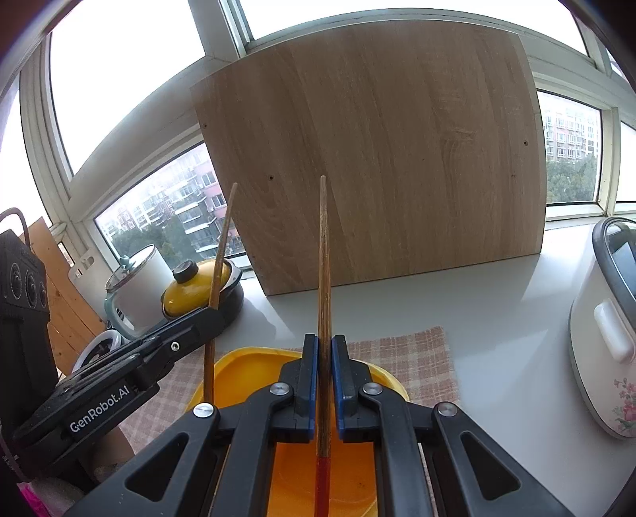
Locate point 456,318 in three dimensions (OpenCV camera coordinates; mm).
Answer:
(192, 58, 302)

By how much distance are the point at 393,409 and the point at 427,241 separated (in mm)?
341

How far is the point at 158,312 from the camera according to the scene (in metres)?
0.465

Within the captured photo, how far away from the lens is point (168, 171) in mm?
452

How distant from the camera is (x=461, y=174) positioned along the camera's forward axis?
0.295 m

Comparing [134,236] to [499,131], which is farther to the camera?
[134,236]

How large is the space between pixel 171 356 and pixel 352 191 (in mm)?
311

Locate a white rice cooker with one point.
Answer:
(604, 325)

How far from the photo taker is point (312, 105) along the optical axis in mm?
277

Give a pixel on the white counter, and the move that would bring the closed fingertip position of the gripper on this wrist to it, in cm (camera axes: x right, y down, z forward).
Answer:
(496, 302), offset (26.3, 0.2, 16.7)

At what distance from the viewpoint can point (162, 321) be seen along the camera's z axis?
0.477 meters

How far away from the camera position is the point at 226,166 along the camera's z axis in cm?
33.9

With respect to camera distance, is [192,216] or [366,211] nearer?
[366,211]

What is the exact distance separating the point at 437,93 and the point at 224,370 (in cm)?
40.9

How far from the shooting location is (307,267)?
41.9 cm

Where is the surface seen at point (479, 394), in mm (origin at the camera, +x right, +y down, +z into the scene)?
(180, 134, 211)

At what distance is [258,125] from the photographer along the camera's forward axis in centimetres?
29.9

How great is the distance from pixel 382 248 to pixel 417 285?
3.32 inches

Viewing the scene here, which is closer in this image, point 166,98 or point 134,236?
point 166,98
